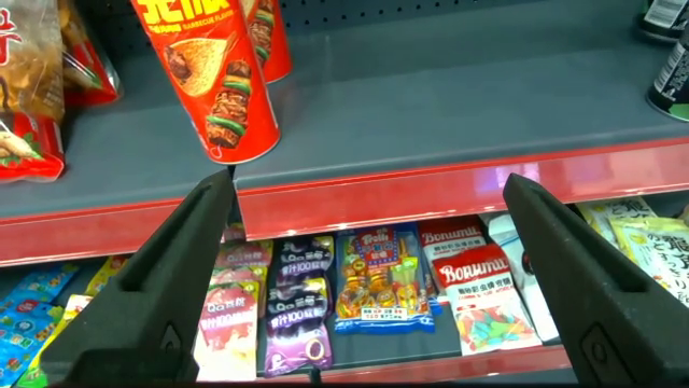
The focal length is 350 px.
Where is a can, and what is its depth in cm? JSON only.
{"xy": [197, 31], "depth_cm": 20.8}
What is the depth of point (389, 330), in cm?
55.7
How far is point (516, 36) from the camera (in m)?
0.392
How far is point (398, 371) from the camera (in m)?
0.538
